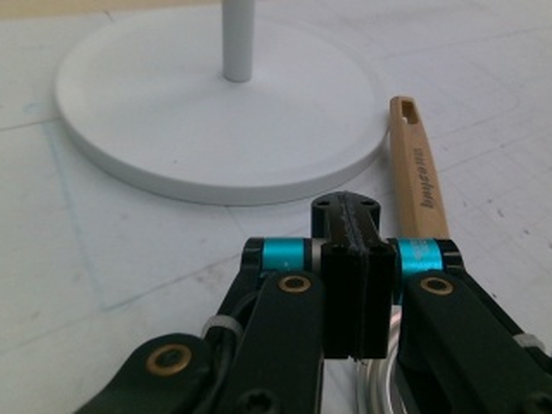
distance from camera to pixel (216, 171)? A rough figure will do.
About 19 centimetres
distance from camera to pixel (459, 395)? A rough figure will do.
About 5 centimetres
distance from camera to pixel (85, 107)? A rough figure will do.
About 21 centimetres
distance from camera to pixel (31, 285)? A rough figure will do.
About 15 centimetres
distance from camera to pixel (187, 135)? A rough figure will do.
About 21 centimetres
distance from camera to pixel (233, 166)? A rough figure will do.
About 19 centimetres
